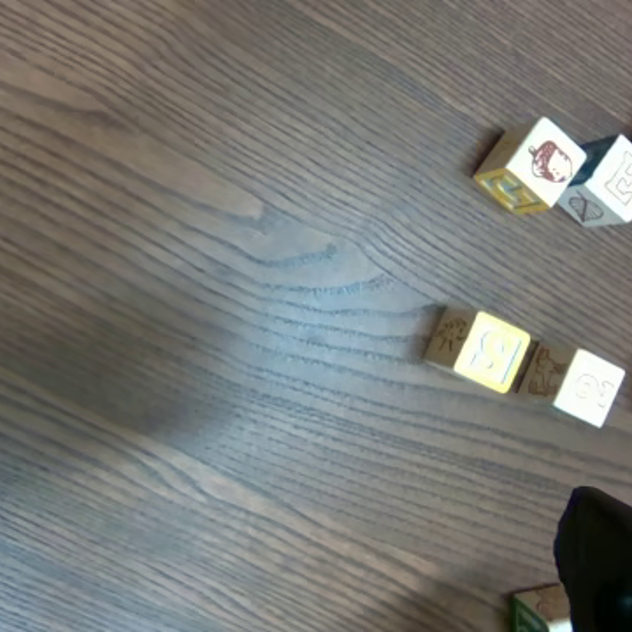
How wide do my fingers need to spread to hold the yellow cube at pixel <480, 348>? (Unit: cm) ~3.0 cm
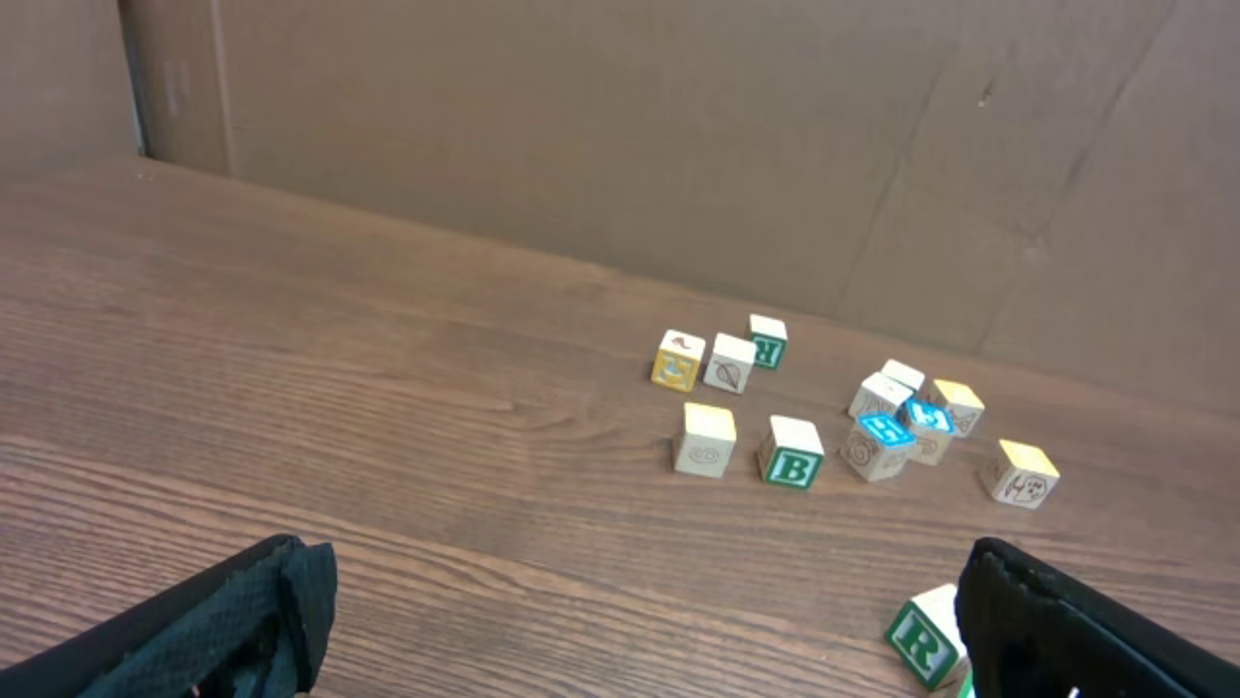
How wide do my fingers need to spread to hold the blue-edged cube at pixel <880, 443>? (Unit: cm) ~4.3 cm
